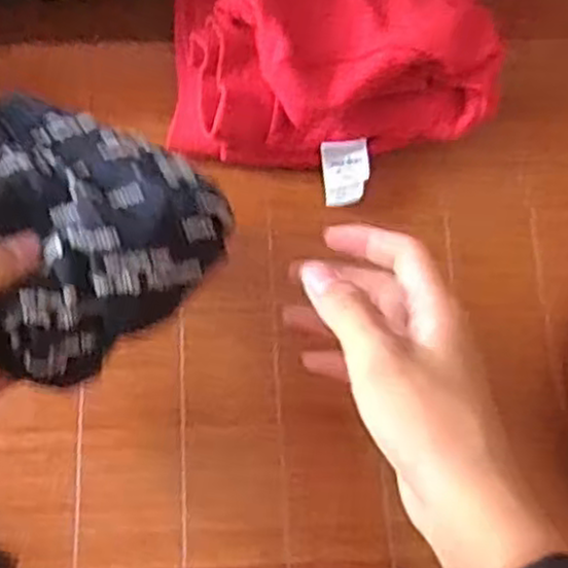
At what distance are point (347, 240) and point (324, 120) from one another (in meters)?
0.139

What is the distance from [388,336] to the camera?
13.00 inches

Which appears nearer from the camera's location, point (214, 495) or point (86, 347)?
point (86, 347)

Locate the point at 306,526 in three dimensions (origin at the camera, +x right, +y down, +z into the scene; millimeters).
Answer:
(13, 140, 436)

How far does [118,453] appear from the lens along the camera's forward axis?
1.457 feet

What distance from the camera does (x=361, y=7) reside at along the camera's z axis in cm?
50.1

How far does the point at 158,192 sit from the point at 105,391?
0.154 metres

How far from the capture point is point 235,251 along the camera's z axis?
503 millimetres

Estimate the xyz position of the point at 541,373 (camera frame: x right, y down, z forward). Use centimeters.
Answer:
(16.8, 5.9, 51.1)

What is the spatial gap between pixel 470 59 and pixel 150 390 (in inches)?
11.39

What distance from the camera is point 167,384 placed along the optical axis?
46.4 cm

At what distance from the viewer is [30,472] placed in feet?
1.414

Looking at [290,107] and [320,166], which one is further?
[320,166]

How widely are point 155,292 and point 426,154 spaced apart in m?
0.269

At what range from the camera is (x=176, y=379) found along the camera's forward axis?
46.5 cm

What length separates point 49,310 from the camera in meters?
0.337

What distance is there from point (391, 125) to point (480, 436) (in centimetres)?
26.5

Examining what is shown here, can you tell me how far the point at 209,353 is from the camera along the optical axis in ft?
1.564

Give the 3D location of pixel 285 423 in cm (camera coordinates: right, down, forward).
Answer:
(0.1, 8.6, 46.6)

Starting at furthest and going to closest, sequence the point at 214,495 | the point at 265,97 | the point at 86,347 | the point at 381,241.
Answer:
the point at 265,97 → the point at 214,495 → the point at 381,241 → the point at 86,347

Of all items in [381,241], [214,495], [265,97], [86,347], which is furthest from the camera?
[265,97]

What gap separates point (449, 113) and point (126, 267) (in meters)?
0.273

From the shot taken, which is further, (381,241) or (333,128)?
(333,128)
